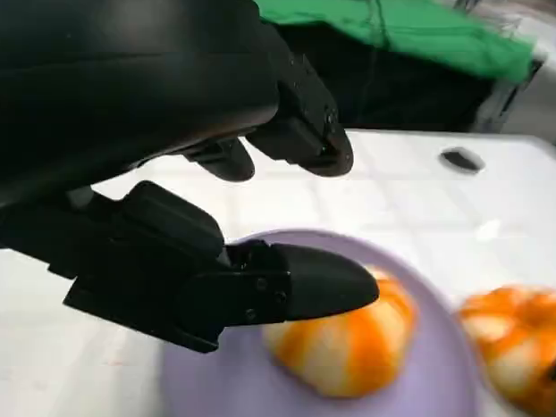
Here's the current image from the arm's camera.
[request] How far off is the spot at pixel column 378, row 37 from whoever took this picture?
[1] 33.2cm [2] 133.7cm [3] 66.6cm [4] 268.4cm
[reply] 3
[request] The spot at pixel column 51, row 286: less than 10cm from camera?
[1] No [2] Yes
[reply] 1
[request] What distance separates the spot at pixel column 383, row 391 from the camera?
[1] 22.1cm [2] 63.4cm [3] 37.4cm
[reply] 1
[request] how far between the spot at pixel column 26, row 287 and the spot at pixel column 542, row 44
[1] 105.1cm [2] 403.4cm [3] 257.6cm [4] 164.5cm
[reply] 1
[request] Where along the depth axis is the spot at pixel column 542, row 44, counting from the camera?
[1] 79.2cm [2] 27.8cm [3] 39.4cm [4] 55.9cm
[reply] 1
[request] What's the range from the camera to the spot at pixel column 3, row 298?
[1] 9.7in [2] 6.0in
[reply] 1
